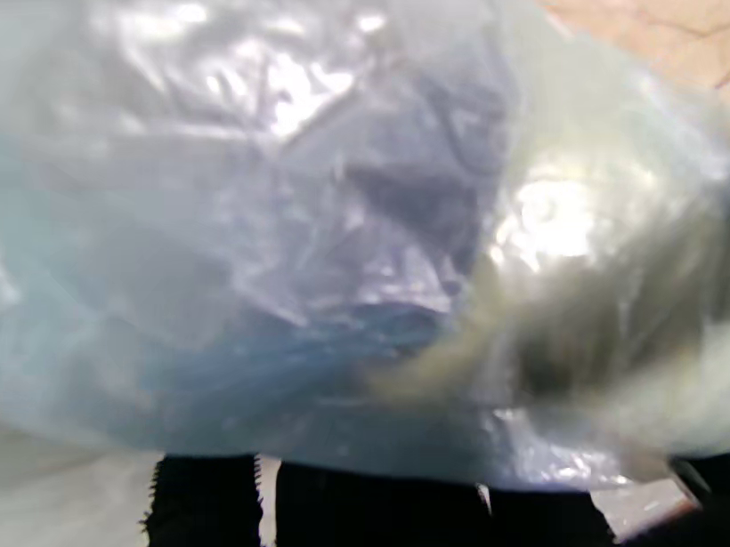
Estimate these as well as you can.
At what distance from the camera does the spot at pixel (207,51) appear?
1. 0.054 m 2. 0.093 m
2
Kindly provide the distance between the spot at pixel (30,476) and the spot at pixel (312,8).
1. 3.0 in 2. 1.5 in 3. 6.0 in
3
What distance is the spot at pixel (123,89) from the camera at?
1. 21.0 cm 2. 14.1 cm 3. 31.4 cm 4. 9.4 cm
4
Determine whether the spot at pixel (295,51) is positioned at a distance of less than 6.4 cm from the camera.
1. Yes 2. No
2
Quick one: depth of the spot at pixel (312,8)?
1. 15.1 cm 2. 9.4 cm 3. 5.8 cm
2
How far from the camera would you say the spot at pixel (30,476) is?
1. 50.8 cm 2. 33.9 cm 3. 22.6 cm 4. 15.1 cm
4
